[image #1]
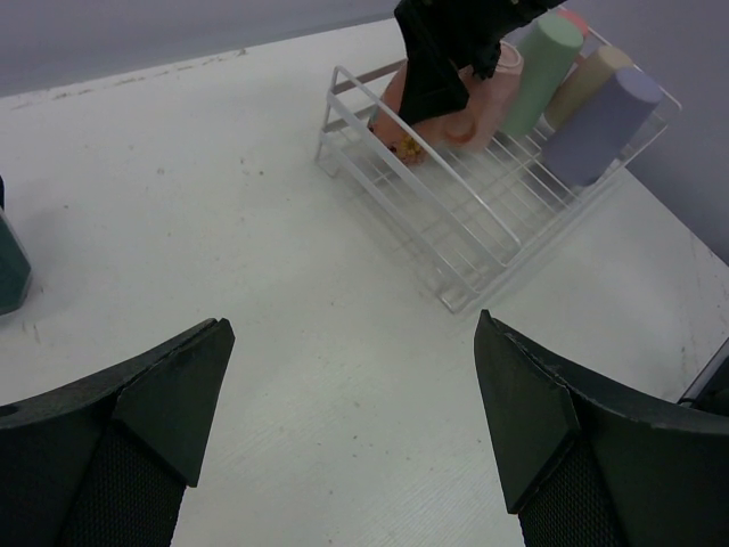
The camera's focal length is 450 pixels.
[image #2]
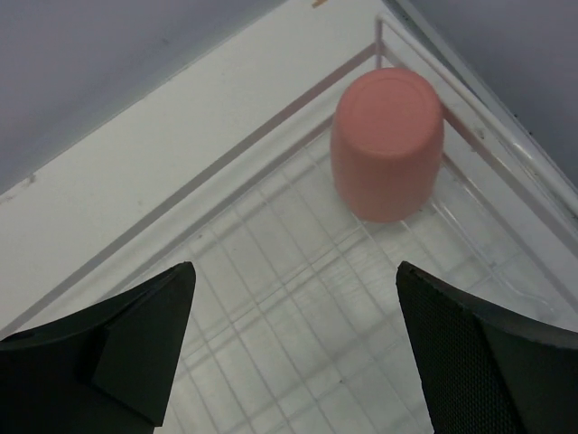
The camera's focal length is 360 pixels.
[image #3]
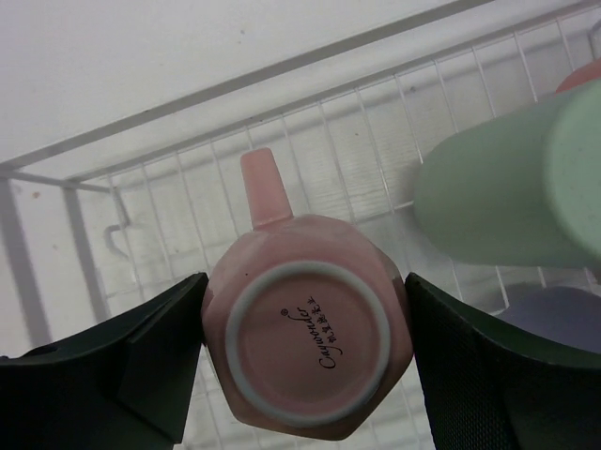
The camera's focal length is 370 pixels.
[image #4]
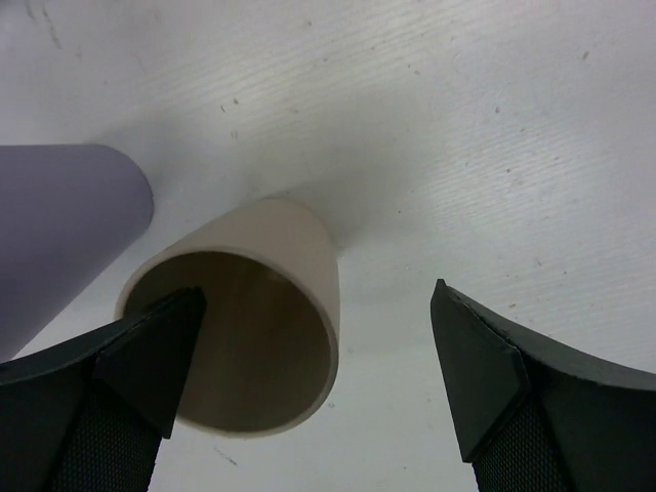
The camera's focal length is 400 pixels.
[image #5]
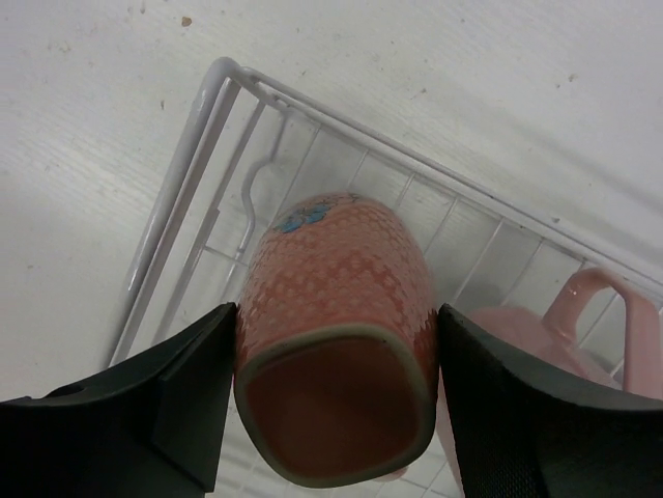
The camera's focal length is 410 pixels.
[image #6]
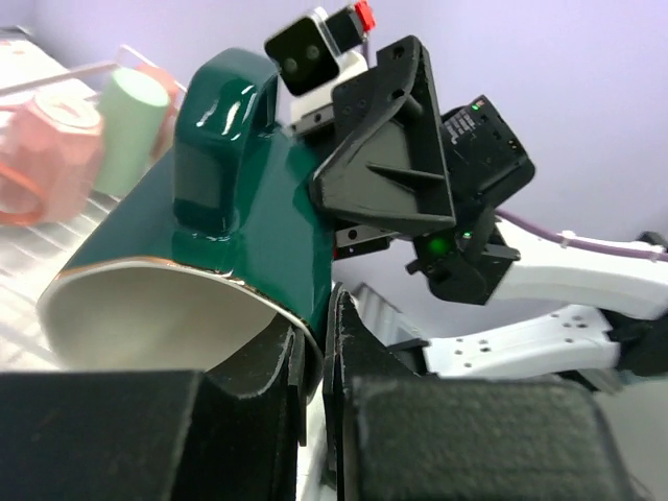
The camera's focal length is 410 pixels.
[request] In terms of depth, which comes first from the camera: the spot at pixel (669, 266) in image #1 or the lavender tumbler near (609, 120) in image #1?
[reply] lavender tumbler near (609, 120) in image #1
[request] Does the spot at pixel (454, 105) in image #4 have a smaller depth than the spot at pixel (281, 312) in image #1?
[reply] yep
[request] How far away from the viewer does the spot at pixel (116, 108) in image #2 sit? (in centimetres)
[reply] 42.5
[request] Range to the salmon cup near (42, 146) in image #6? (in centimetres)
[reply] 35.2
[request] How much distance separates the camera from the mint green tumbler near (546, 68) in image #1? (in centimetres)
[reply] 51.9
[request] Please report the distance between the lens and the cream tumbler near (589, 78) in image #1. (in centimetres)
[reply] 57.0
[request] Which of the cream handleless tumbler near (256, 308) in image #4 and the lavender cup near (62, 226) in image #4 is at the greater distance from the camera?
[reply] cream handleless tumbler
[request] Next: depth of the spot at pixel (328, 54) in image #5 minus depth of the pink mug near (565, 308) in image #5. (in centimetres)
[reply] 3.1
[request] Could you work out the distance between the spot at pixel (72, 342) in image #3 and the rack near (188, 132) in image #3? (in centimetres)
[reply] 24.5
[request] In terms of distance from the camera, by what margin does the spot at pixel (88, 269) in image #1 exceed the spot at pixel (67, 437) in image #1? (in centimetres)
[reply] 33.8
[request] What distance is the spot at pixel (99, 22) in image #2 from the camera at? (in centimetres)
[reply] 35.8
